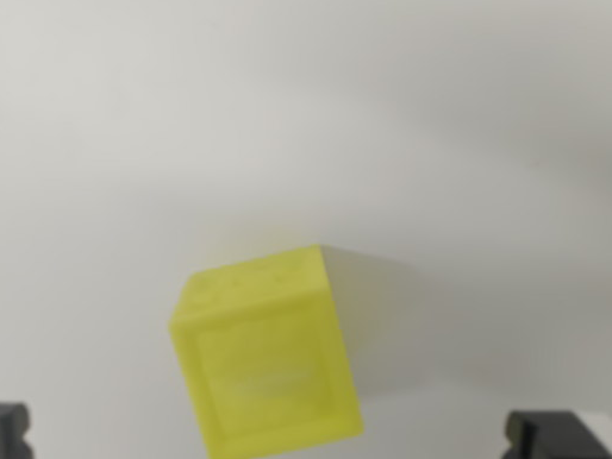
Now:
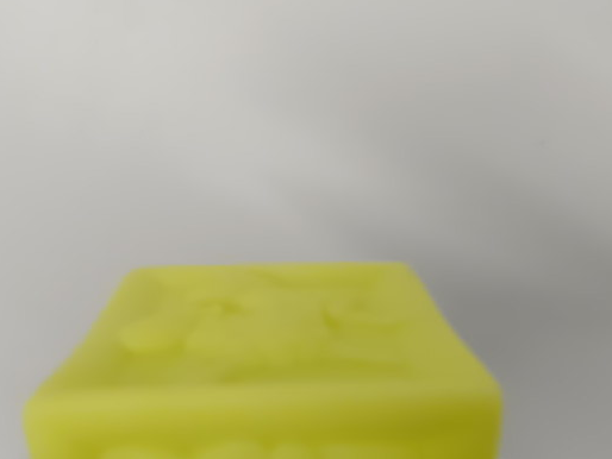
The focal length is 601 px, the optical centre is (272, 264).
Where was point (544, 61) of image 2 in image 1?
[520, 73]
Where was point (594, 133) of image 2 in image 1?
[597, 135]
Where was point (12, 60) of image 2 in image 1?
out of view
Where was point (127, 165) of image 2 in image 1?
[110, 289]
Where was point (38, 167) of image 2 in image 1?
[22, 313]
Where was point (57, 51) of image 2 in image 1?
[11, 196]
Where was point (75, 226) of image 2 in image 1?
[74, 362]
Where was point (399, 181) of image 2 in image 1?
[395, 236]
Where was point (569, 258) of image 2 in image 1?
[605, 272]
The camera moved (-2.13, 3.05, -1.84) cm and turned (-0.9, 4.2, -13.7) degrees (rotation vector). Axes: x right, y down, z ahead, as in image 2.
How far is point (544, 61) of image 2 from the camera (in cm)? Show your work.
Same point in image 1: (520, 73)
Lens distortion: small
With the camera's turn undone = (520, 73) rotated by (0.9, -4.2, 13.7) degrees = (509, 126)
Disparity in y = 126 - 61 = 65 px
Pixels from centre = 126 - 264 = -138 px
Depth = (focal length * move down - pixels from centre * move ahead) / disparity = (601 * 3.05 - (-138) * (-1.84)) / 65 = (1833.05 - 253.92) / 65 = 1579.13 / 65 = 24.3 cm
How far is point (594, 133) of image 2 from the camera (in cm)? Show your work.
Same point in image 1: (597, 135)
Lens distortion: small
With the camera's turn undone = (597, 135) rotated by (0.9, -4.2, 13.7) degrees = (564, 203)
Disparity in y = 203 - 133 = 70 px
Pixels from centre = 203 - 264 = -61 px
Depth = (focal length * move down - pixels from centre * move ahead) / disparity = (601 * 3.05 - (-61) * (-1.84)) / 70 = (1833.05 - 112.24) / 70 = 1720.81 / 70 = 24.6 cm
